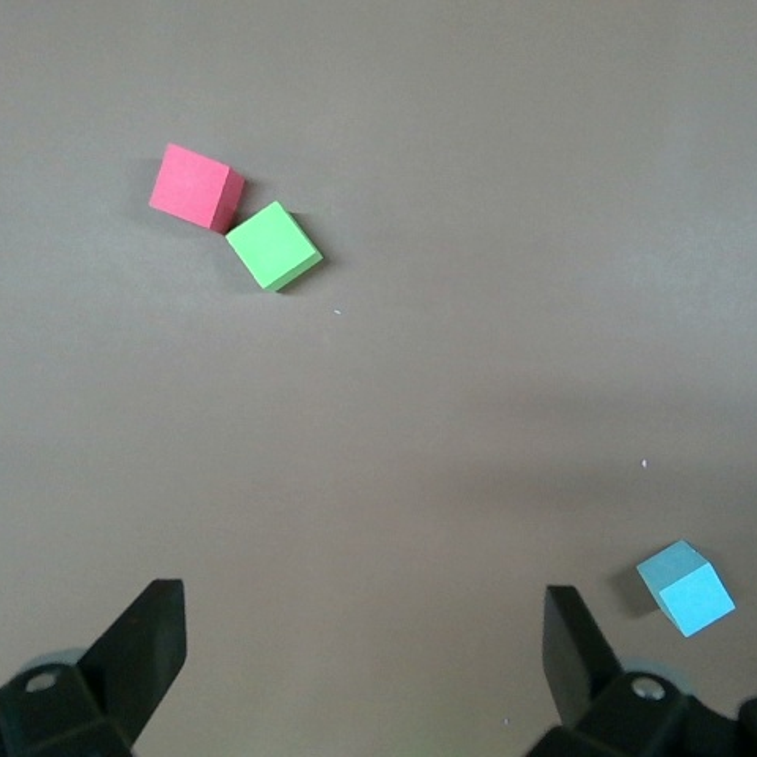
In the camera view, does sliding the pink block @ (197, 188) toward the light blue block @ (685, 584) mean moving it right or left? right
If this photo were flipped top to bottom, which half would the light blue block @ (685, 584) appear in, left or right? right
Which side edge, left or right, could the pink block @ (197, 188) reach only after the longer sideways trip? right
